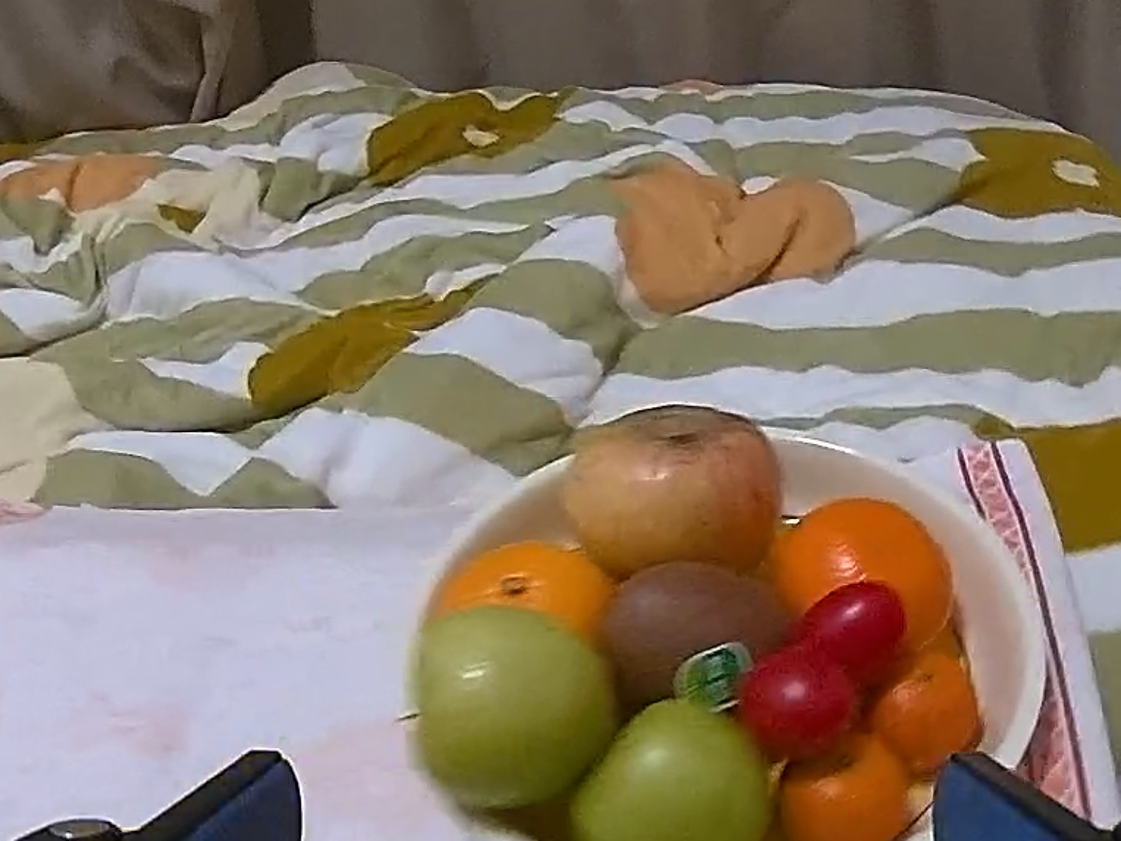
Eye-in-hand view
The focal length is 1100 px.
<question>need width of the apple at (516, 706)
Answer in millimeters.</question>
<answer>52</answer>
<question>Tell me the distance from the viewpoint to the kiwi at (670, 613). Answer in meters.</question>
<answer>0.310</answer>
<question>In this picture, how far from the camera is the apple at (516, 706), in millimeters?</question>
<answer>275</answer>
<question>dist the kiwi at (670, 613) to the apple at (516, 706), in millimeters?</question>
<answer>57</answer>
